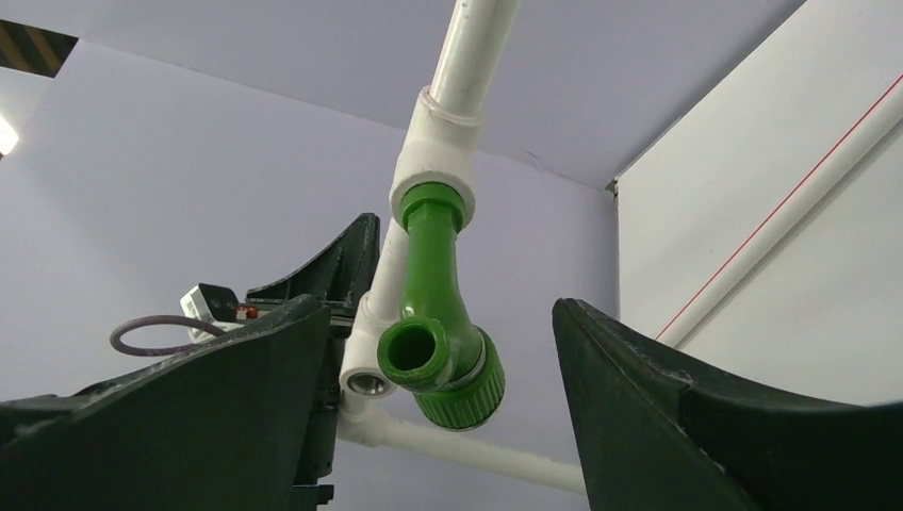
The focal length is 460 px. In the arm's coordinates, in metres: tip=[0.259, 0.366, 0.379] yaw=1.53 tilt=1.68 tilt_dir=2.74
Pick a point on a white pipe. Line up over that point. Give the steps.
White pipe: pixel (875, 122)
Where the gripper would land: (440, 309)
Gap right in the image ≈ 0.108 m
Gap up in the image ≈ 0.261 m
Image right, in the arm's axes = (cos(yaw), sin(yaw)) = (cos(1.53), sin(1.53)) = (0.041, 0.999)
Image up, in the arm's axes = (-sin(yaw), cos(yaw)) = (-0.999, 0.041)
Move = gap right × image right + gap up × image up = 0.108 × (0.041, 0.999) + 0.261 × (-0.999, 0.041) = (-0.256, 0.119) m
Goal = tip + move = (0.259, 0.366) + (-0.256, 0.119) = (0.003, 0.485) m
Distance to move = √((-0.256)² + 0.119²) = 0.282 m
Lined up before the move (within 0.02 m)? 0.282 ≥ 0.02, so no
